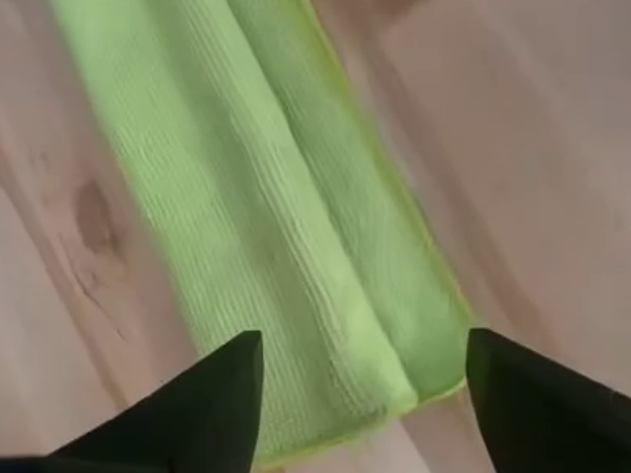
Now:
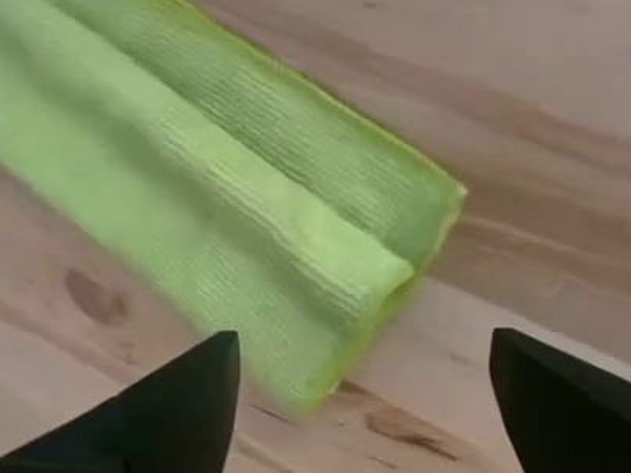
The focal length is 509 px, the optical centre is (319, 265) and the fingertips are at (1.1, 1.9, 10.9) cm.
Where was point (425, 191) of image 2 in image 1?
[456, 340]
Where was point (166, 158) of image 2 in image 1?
[258, 189]
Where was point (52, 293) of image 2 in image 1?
[59, 188]
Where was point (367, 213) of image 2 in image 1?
[399, 332]
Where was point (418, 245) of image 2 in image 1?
[432, 383]
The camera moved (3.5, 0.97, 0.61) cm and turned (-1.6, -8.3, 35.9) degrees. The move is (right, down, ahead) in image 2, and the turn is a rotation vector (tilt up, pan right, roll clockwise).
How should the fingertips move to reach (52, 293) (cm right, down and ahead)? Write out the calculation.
In image 1: (59, 188)
Lens distortion: small
With the camera's turn undone = (59, 188) rotated by (1.6, 8.3, -35.9) degrees = (142, 315)
Disparity in x = 142 - 52 = 90 px
Pixels from centre = 142 - 319 = -177 px
Depth = (focal length × move right - pixels from centre × move ahead) / disparity = (509 × 3.5 - (-177) × 0.61) / 90 = (1781.5 - (-107.97)) / 90 = 1889.47 / 90 = 21.0 cm
Right of the camera = (x - centre x) × depth / focal length = (52 - 319) × 21.0 / 509 = -11.0 cm
Down from the camera = (y - centre y) × depth / focal length = (293 - 265) × 21.0 / 509 = 1.2 cm
Offset = (right, down, depth) - fingertips = (-11.0, 1.2, 21.0) - (1.1, 1.9, 10.9) = (-12.1, -0.7, 10.1) cm
Between the fingers? no
